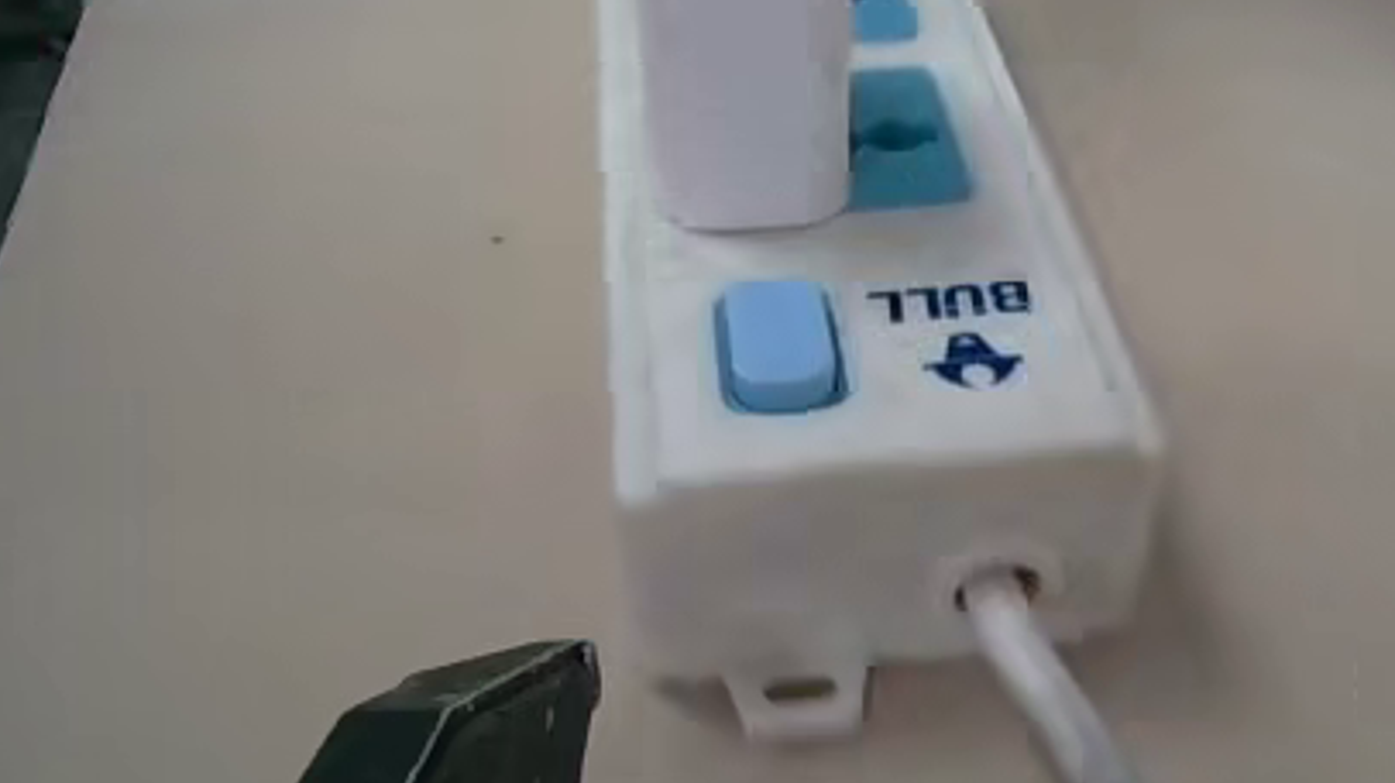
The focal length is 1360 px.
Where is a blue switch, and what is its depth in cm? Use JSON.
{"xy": [774, 348], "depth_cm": 14.4}
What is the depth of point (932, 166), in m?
0.174
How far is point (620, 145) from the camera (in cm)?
17.5
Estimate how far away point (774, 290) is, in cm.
15.0
